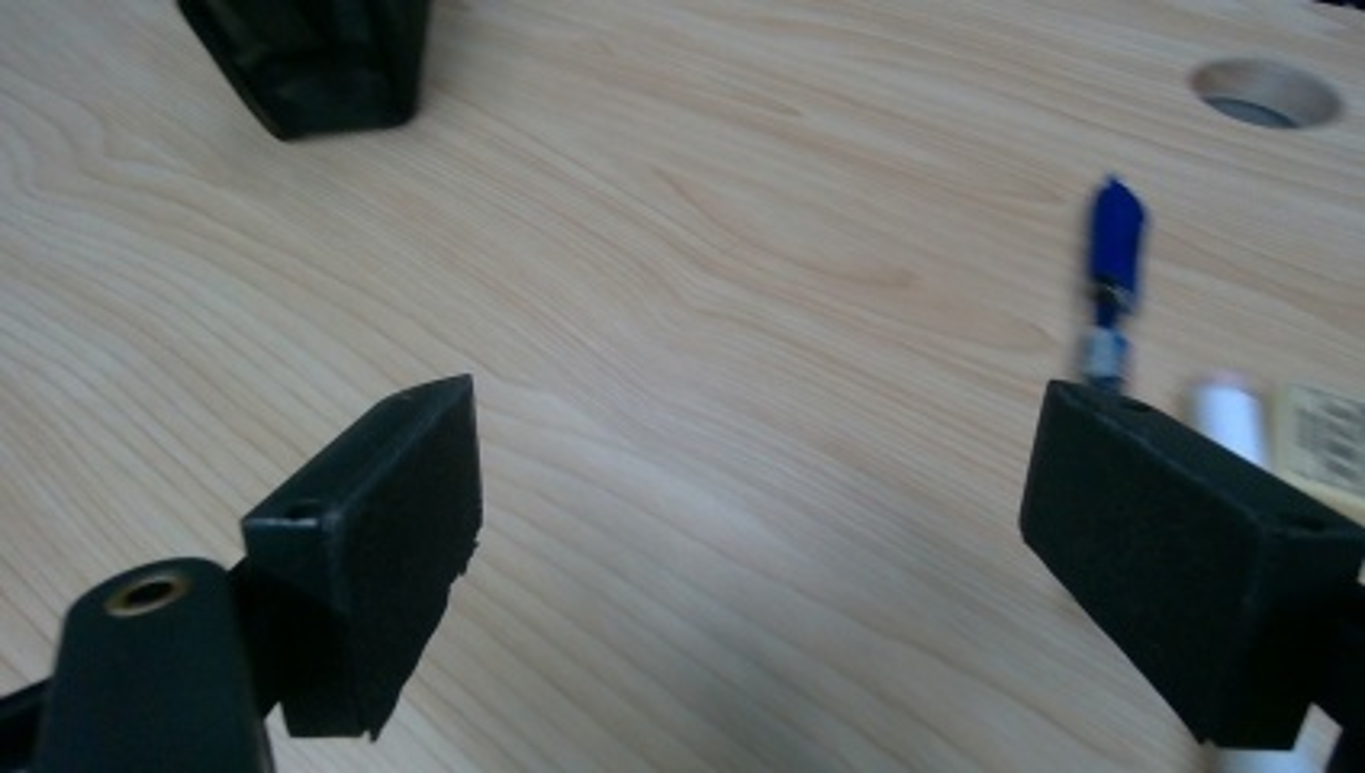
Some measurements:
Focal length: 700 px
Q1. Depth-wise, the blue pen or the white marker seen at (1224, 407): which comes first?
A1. the white marker

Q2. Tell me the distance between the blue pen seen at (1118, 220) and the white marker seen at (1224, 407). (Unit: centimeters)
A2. approx. 6.9 centimeters

